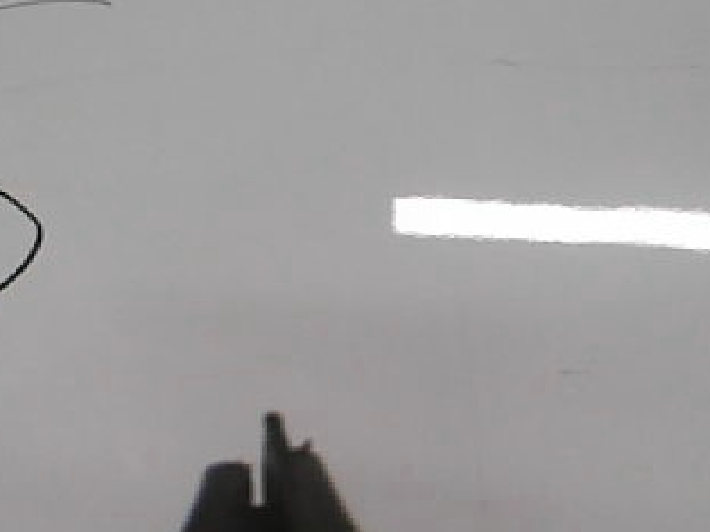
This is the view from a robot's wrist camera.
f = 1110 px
Measured point to point, the surface at x=353, y=184 and the surface at x=26, y=186 are 11.7 centimetres apart.
The depth of the surface at x=26, y=186 is 38.7 centimetres.
The surface at x=48, y=467 lies at a distance from the surface at x=392, y=266 of about 14.0 centimetres.
Between the surface at x=283, y=297 and the surface at x=55, y=365, the distance is 8.5 centimetres.
